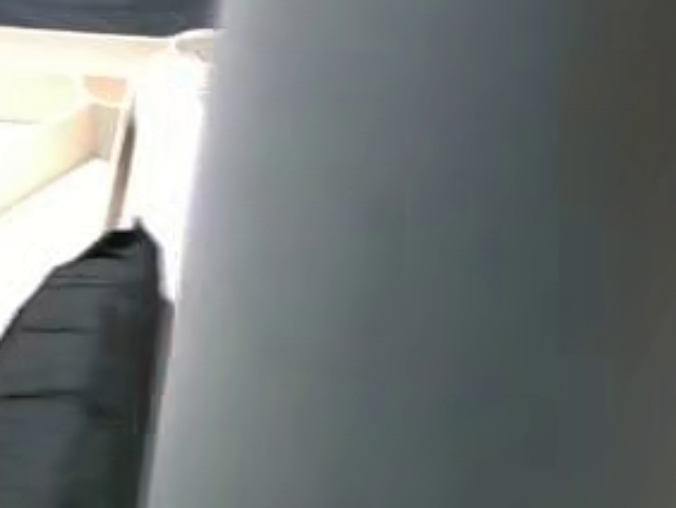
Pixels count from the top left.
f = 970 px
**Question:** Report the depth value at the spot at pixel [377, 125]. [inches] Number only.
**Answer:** 1.8

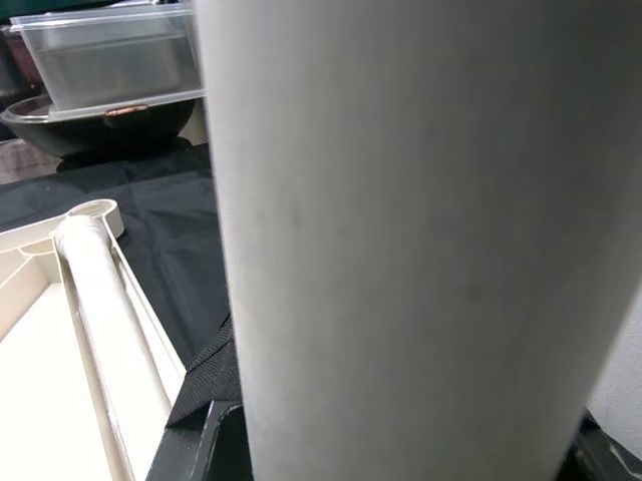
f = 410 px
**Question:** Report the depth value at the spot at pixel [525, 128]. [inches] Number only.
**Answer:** 1.5

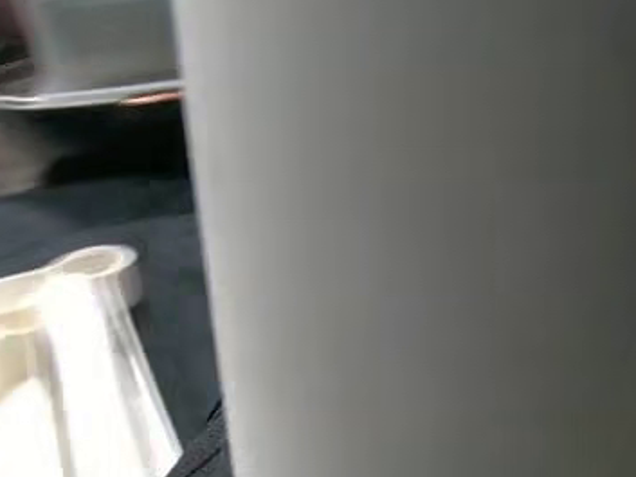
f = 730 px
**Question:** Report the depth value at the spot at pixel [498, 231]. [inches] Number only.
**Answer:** 1.7

